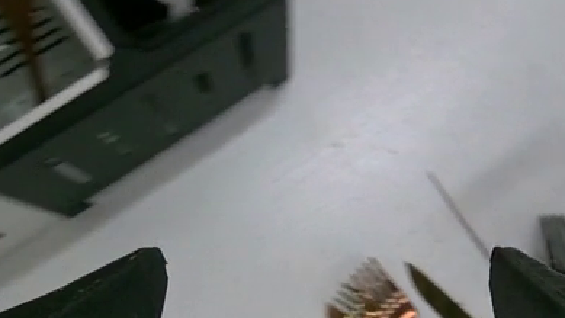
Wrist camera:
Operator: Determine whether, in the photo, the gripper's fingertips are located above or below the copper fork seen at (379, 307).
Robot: above
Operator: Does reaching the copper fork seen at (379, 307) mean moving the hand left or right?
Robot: right
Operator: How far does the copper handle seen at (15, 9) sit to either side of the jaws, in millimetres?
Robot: left by 167 millimetres
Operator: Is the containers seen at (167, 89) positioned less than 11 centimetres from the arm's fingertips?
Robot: no
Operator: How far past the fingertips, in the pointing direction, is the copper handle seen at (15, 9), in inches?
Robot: 7.2 inches
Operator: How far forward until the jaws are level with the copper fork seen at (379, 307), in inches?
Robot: 4.5 inches
